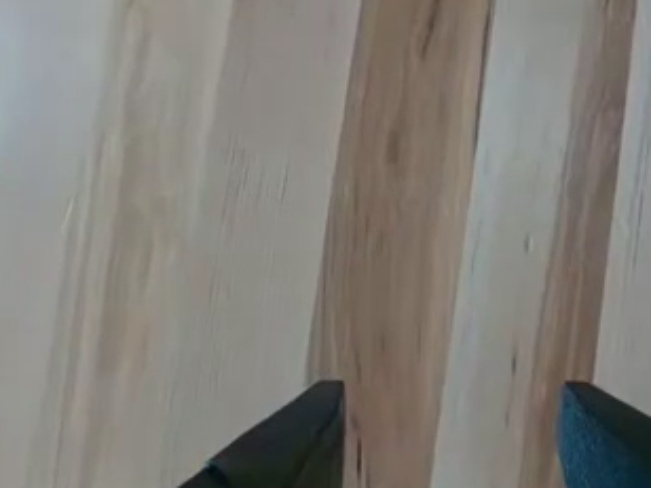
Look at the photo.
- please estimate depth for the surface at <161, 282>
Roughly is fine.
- About 23 centimeters
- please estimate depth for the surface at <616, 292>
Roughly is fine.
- About 20 centimeters
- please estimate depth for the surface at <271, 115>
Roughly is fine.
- About 23 centimeters
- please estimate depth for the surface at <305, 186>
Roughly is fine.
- About 23 centimeters
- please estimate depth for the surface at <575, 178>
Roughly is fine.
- About 21 centimeters
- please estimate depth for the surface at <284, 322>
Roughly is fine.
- About 22 centimeters
